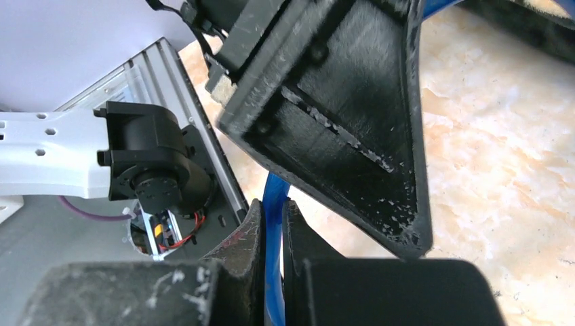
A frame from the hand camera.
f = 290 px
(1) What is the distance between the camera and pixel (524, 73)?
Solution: ~31.3 cm
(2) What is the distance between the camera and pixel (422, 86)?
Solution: ~34.2 cm
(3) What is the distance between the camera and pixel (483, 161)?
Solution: ~29.4 cm
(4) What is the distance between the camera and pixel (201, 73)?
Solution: ~45.7 cm
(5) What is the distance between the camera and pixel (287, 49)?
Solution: ~8.4 cm
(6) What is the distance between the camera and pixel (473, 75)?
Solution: ~32.9 cm
